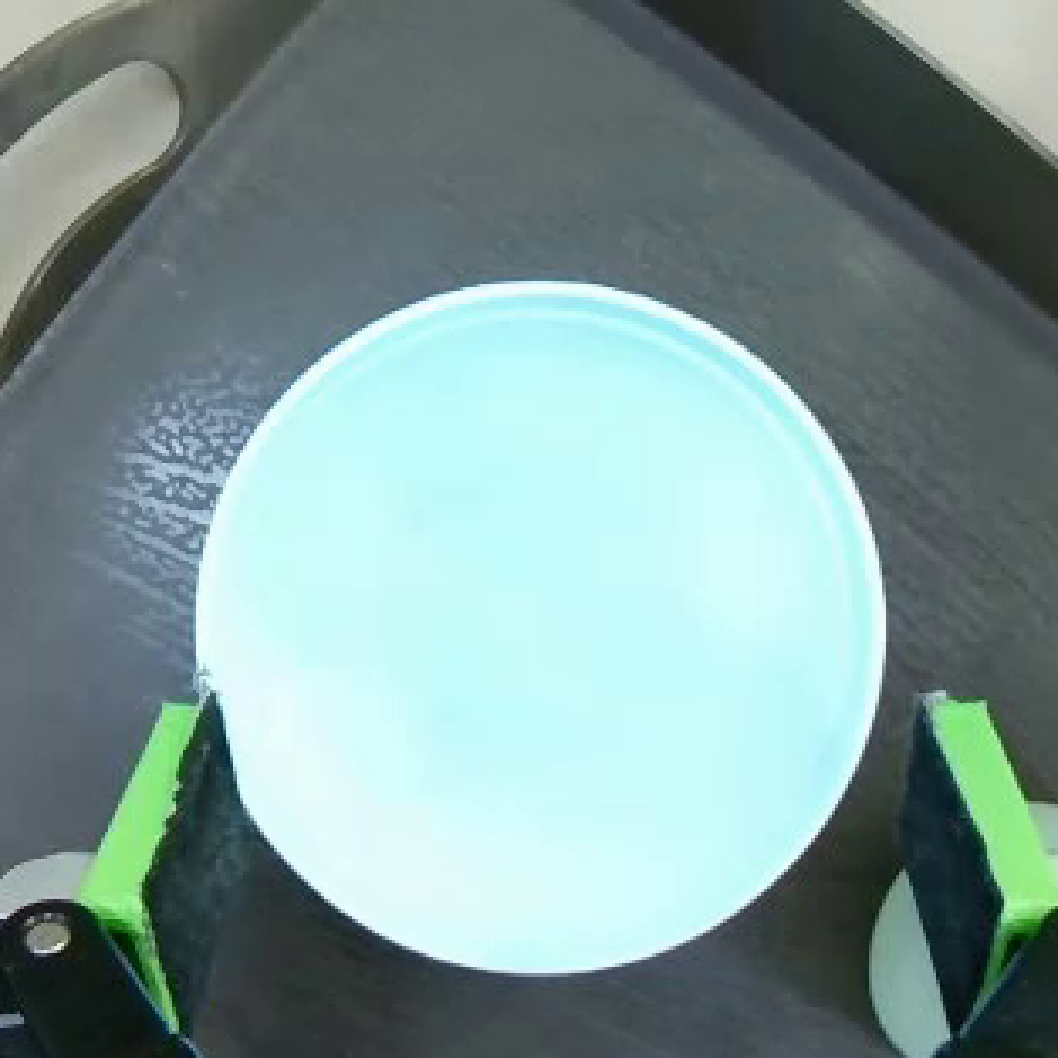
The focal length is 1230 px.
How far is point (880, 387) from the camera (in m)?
0.265
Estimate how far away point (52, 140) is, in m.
0.252
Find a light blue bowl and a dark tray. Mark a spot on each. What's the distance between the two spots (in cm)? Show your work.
Light blue bowl: pixel (545, 610), depth ≈ 19.5 cm
Dark tray: pixel (478, 52), depth ≈ 26.5 cm
Offset across the image ≈ 11.2 cm
Depth offset = 26.5 - 19.5 = 7.0 cm
Straight-line distance = sqrt(offset across the image^2 + depth offset^2) = sqrt(11.2^2 + 7.0^2) = 13.2 cm
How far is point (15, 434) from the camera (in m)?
0.239
